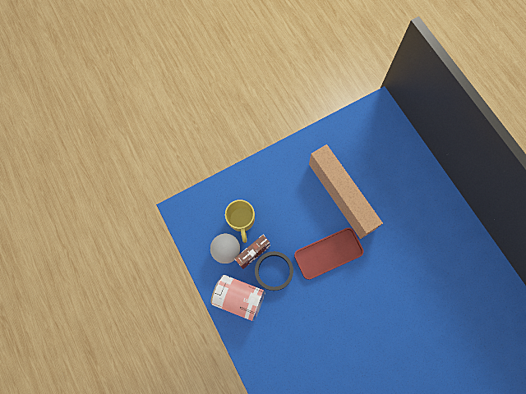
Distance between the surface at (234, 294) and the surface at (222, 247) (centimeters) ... 11
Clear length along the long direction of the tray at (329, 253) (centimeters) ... 15
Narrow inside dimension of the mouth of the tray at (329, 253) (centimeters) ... 7
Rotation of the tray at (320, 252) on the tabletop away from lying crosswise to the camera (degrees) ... 24
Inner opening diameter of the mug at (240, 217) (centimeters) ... 7
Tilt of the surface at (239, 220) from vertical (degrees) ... 90
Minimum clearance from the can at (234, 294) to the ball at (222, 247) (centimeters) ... 3
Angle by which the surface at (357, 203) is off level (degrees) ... 0
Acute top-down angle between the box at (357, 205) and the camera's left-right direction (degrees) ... 59
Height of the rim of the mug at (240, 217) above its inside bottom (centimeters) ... 6
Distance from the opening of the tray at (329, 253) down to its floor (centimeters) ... 1
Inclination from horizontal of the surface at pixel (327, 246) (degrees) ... 0
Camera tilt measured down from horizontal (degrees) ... 75
